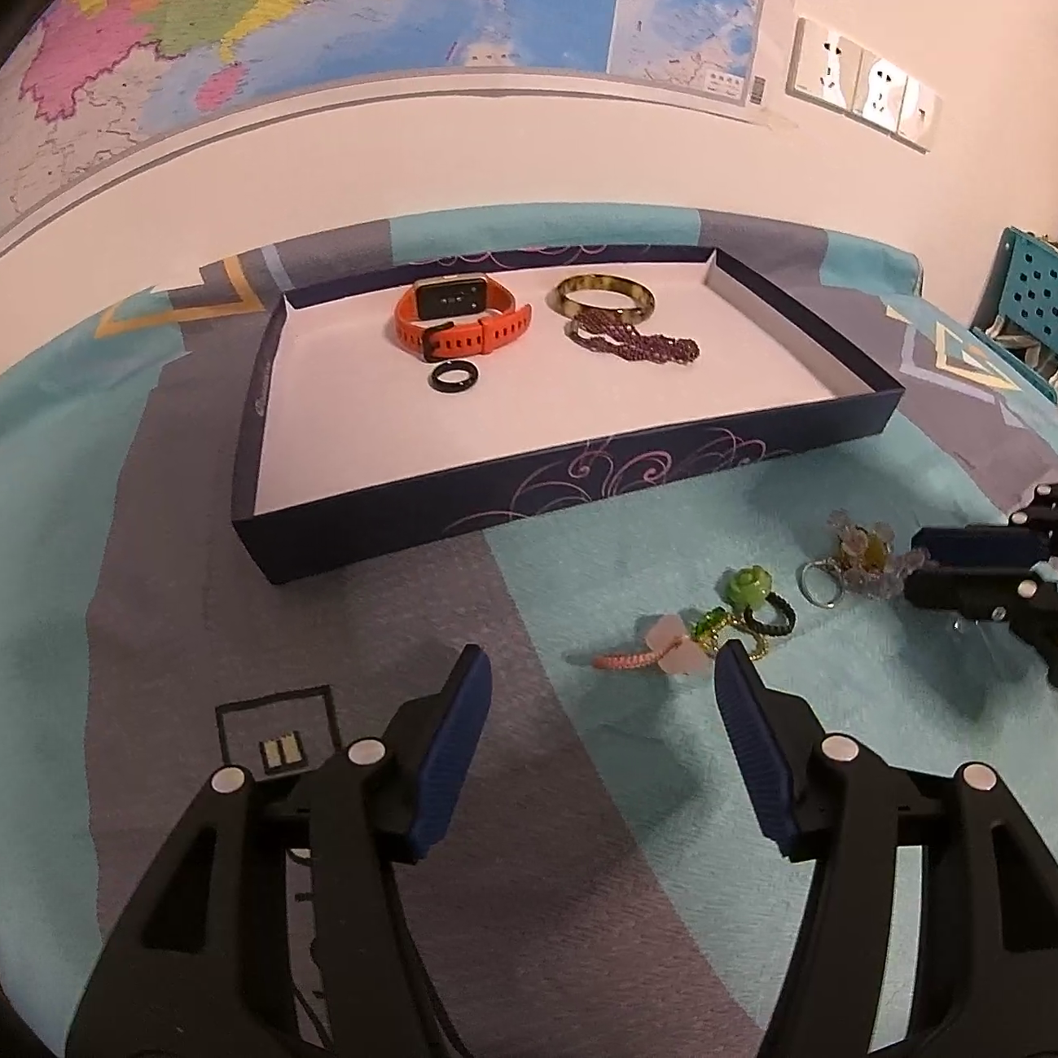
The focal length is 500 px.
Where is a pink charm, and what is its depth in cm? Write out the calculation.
Location: (687, 659)
Edge pixels: (656, 622), (692, 675)
Span in pixels = √((692 − 656)² + (675 − 622)²) = 64 px
True span ≈ 2.0 cm
Depth = focal length × true span / span in pixels = 500 × 2.0 / 64 = 15.6 cm
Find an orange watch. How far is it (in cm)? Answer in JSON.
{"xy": [460, 295], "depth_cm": 25.3}
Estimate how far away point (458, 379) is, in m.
0.22
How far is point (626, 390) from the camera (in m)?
0.23
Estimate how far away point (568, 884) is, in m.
0.10
